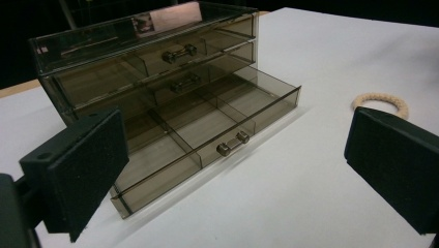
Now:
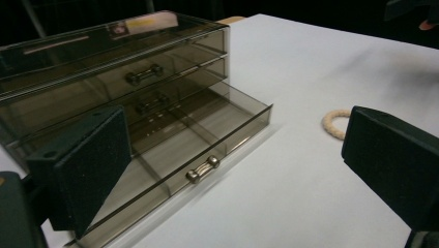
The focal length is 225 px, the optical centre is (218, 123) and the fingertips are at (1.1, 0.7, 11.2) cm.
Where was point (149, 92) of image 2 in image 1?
[182, 72]
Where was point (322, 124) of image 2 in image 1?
[352, 107]
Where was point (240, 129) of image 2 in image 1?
[269, 108]
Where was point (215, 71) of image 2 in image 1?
[243, 57]
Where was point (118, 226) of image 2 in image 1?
[155, 191]
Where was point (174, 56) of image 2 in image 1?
[206, 38]
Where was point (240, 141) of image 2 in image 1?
[269, 121]
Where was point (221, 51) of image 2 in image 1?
[249, 35]
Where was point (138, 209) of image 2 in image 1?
[172, 176]
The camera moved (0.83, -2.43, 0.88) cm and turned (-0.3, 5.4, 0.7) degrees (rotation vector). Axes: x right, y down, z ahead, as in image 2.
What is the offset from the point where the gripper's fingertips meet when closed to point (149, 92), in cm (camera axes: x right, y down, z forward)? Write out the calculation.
Match in image 1: (182, 72)
Lens distortion: small
With the camera's turn undone = (182, 72) rotated by (0.3, -5.4, -0.7) degrees = (159, 70)
Shift in y = 70 - 92 = -22 px
Pixels from centre = 70 - 123 = -53 px
Depth = (focal length · move down - pixels from centre · move ahead) / shift = (225 · (-2.43) - (-53) · 0.88) / (-22) = (-546.75 - (-46.64)) / (-22) = -500.11 / (-22) = 22.7 cm
Right of the camera = (x - centre x) · depth / focal length = (149 - 218) · 22.7 / 225 = -7.0 cm
Down from the camera = (y - centre y) · depth / focal length = (92 - 123) · 22.7 / 225 = -3.1 cm
From the fingertips = (right, down, depth) - fingertips = (-7.0, -3.1, 22.7) - (1.1, 0.7, 11.2) = (-8.1, -3.8, 11.5) cm
Is that point where the fingertips would close? no
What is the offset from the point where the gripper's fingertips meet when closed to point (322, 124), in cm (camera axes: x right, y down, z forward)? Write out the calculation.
Match in image 1: (352, 107)
Lens distortion: small
With the camera's turn undone = (352, 107) rotated by (0.3, -5.4, -0.7) degrees = (325, 105)
Shift in y = 105 - 124 = -19 px
Pixels from centre = 105 - 123 = -18 px
Depth = (focal length · move down - pixels from centre · move ahead) / shift = (225 · (-2.43) - (-18) · 0.88) / (-19) = (-546.75 - (-15.84)) / (-19) = -530.91 / (-19) = 27.9 cm
Right of the camera = (x - centre x) · depth / focal length = (322 - 218) · 27.9 / 225 = 12.9 cm
Down from the camera = (y - centre y) · depth / focal length = (124 - 123) · 27.9 / 225 = 0.1 cm
From the fingertips = (right, down, depth) - fingertips = (12.9, 0.1, 27.9) - (1.1, 0.7, 11.2) = (11.8, -0.6, 16.7) cm
Is that point where the fingertips would close? no
